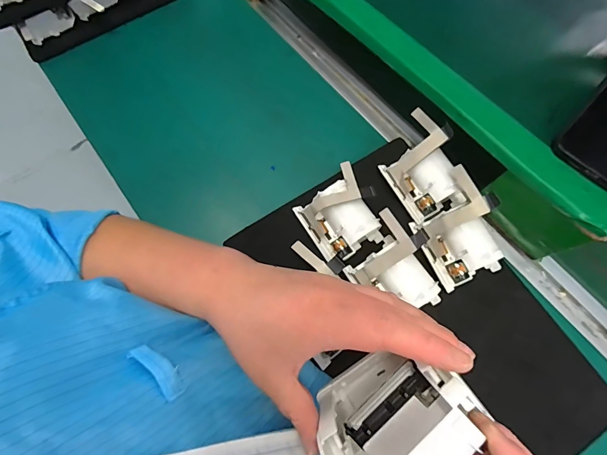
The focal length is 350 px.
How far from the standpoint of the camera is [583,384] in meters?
0.356

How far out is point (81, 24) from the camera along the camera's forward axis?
0.483 m

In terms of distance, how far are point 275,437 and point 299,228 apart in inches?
7.98

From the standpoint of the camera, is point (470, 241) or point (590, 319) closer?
point (470, 241)

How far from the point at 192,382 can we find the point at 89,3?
1.667ft

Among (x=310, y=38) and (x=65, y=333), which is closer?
(x=65, y=333)

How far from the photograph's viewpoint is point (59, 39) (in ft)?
1.565

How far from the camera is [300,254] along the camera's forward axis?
354 millimetres

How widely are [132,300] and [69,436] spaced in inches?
3.24

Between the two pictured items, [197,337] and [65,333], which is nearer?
[65,333]

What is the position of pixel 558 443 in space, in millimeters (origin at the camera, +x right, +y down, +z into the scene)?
(237, 199, 348)

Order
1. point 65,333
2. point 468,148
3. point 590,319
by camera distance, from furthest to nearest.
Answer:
point 590,319
point 468,148
point 65,333

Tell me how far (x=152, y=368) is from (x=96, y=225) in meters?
0.143

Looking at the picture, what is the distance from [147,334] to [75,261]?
0.323 ft

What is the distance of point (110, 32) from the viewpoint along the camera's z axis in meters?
0.489

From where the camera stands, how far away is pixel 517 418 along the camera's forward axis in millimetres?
354

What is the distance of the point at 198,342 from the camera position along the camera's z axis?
23.7 centimetres

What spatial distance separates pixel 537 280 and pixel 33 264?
473 millimetres

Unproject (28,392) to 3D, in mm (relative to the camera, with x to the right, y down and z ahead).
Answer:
(-123, 73, 157)

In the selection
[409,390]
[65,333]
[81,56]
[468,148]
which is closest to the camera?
[65,333]

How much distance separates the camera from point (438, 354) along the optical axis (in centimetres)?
17.8

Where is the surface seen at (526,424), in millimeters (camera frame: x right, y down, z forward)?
(210, 185, 352)

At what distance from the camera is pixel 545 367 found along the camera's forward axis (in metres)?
0.361
